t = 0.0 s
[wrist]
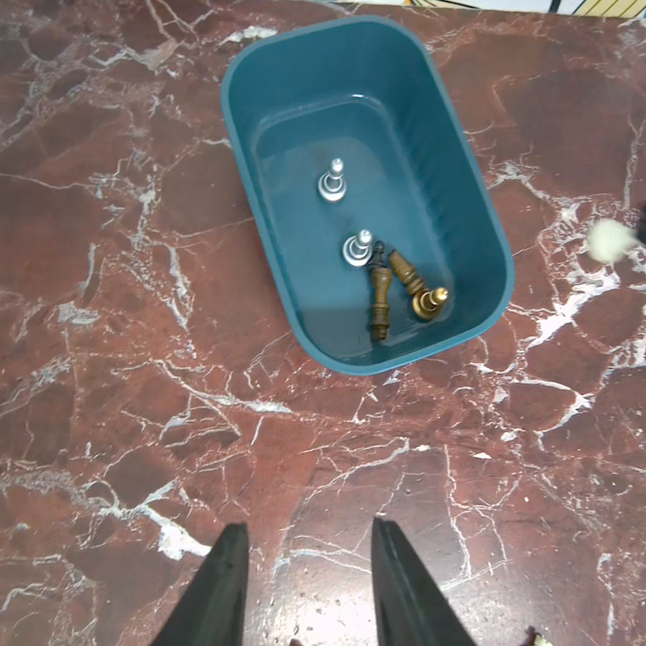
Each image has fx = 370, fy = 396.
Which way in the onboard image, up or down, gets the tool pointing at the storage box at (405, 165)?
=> Up
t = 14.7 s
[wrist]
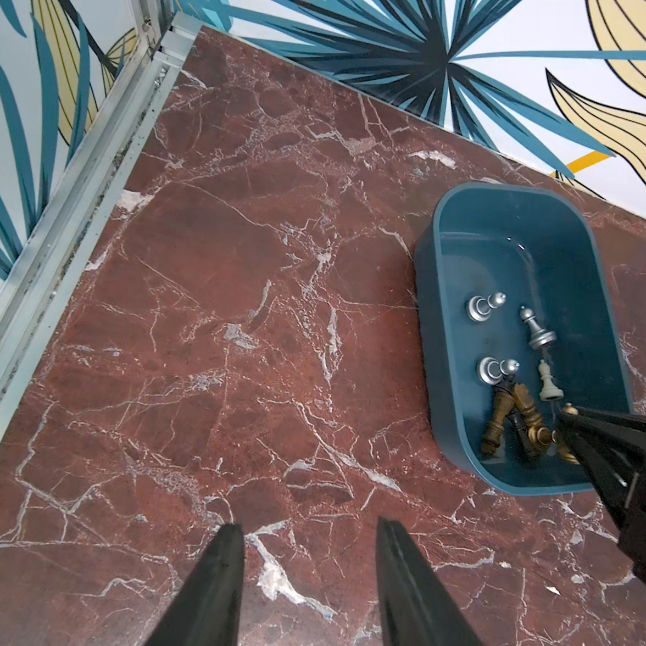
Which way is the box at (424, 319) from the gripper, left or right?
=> Right
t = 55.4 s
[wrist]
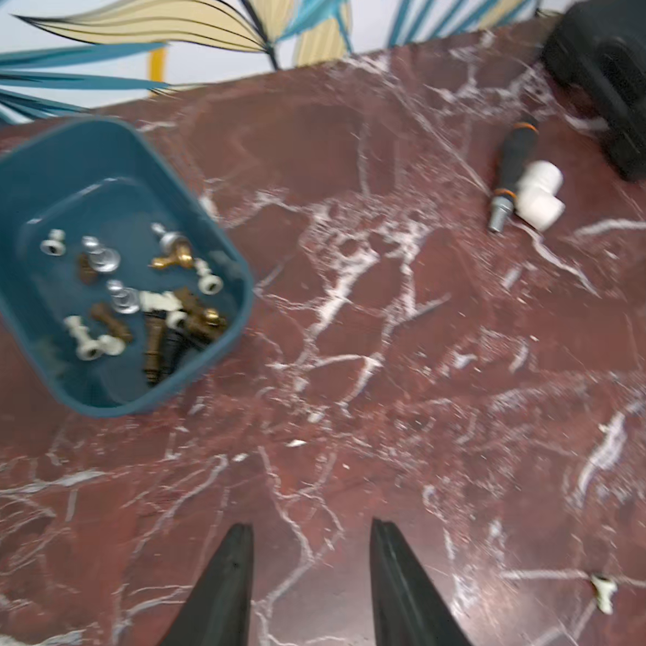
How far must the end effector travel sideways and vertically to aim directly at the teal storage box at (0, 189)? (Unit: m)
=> Left by 0.272 meters, then up by 0.044 meters
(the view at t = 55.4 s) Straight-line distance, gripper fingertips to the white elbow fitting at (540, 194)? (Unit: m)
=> Around 0.442 meters
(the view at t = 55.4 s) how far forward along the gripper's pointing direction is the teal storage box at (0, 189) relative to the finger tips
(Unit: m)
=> Around 0.278 meters
